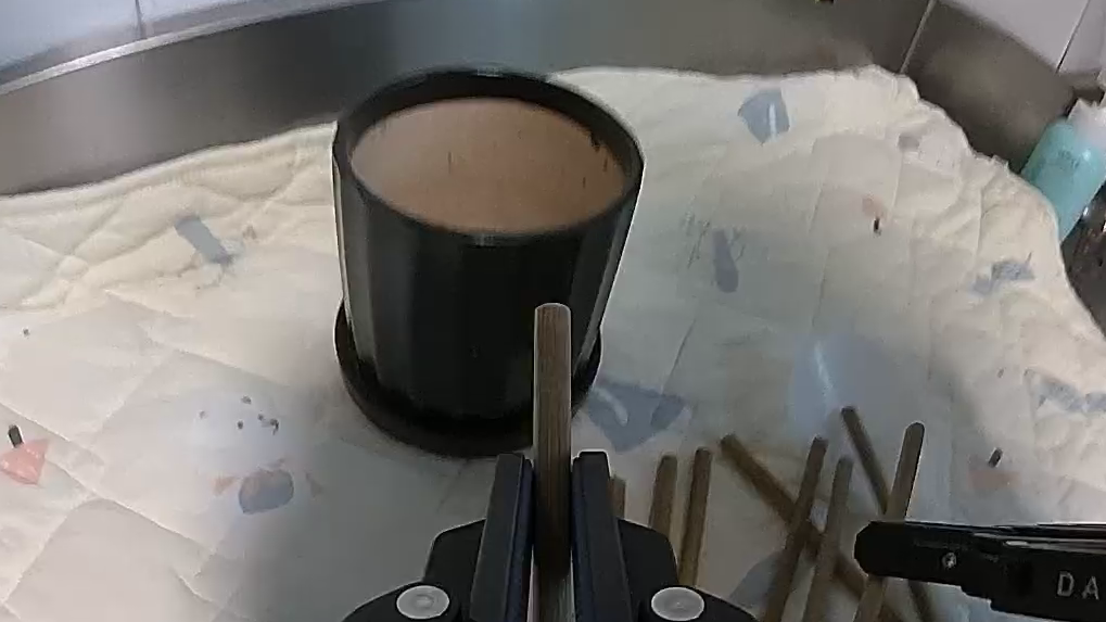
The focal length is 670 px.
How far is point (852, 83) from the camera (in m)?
0.488
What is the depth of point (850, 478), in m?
0.262
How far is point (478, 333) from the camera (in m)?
0.211
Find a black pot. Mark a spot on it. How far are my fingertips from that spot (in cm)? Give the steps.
Where the fingertips would meet: pixel (555, 470), depth ~ 13.1 cm
Black pot: pixel (432, 333), depth ~ 21.2 cm
Ahead = object depth - fingertip depth = 21.2 - 13.1 = 8.1 cm
Right of the fingertips ~ -4.0 cm
Down from the fingertips ~ -2.3 cm
Distance = sqrt(ahead**2 + right**2 + down**2) = sqrt(8.1**2 + (-4.0)**2 + (-2.3)**2) = 9.3 cm
